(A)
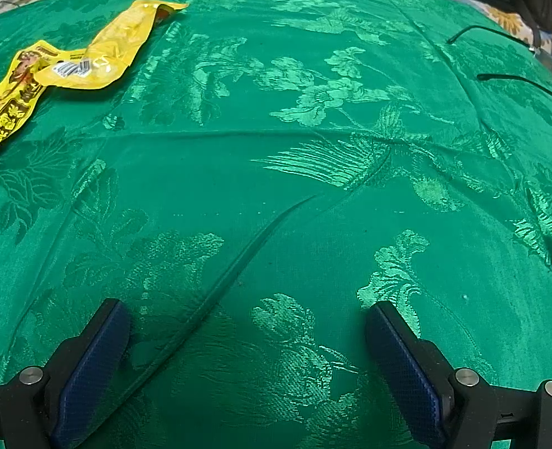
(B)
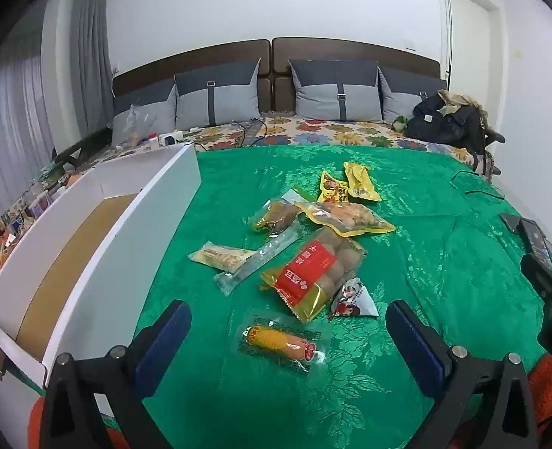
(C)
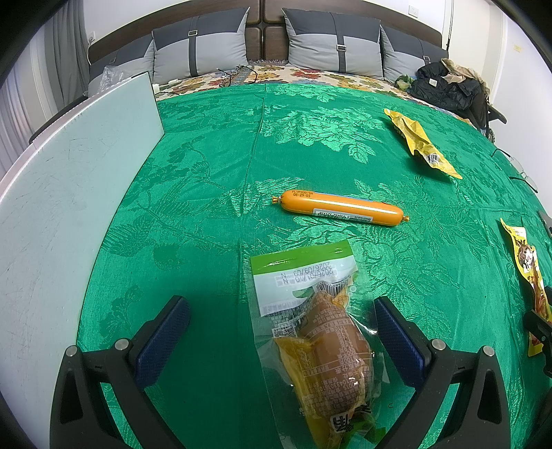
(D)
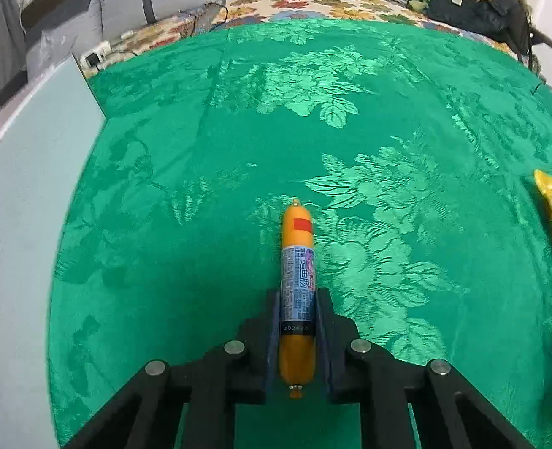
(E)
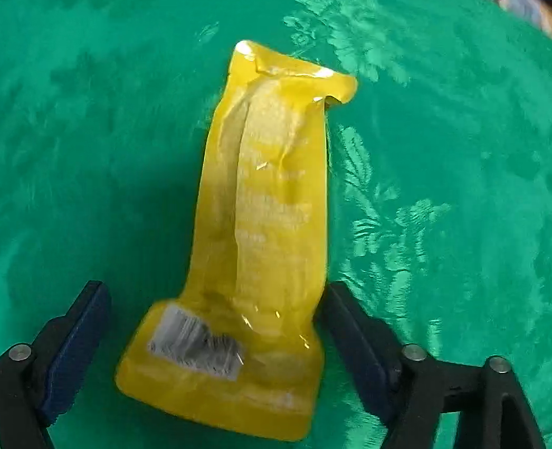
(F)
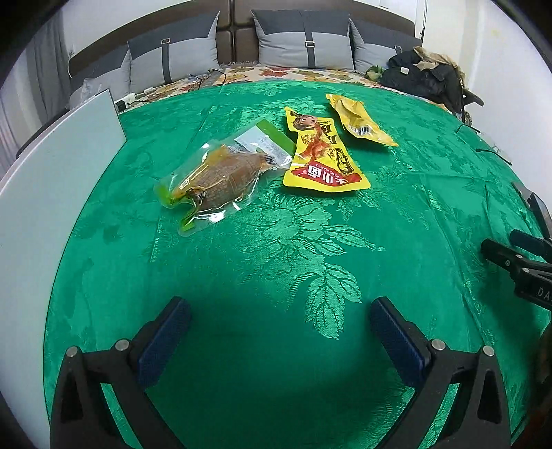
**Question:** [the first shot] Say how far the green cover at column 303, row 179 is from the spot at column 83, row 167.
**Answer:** Between the green cover at column 303, row 179 and the spot at column 83, row 167, the distance is 11.2 cm.

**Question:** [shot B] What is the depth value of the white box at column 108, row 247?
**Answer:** The distance from the camera to the white box at column 108, row 247 is 19.8 cm.

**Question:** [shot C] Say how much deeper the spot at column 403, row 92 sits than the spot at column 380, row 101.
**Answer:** How much farther the spot at column 403, row 92 is than the spot at column 380, row 101 from the camera: 40.5 cm.

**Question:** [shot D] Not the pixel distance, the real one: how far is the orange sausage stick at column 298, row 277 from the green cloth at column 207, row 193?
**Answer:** Straight-line distance, the orange sausage stick at column 298, row 277 to the green cloth at column 207, row 193: 8.7 cm.

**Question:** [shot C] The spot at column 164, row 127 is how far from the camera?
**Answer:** The estimated depth of the spot at column 164, row 127 from the camera is 25.9 cm.

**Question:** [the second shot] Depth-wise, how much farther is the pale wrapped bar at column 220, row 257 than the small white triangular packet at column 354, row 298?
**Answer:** Subtracting the depth of the small white triangular packet at column 354, row 298 from that of the pale wrapped bar at column 220, row 257 gives 6.2 cm.

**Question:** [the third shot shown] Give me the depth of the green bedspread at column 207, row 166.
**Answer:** The photo places the green bedspread at column 207, row 166 at a depth of 18.9 cm.

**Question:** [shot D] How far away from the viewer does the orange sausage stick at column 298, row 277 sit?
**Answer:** The distance between the lens and the orange sausage stick at column 298, row 277 is 11.6 cm.

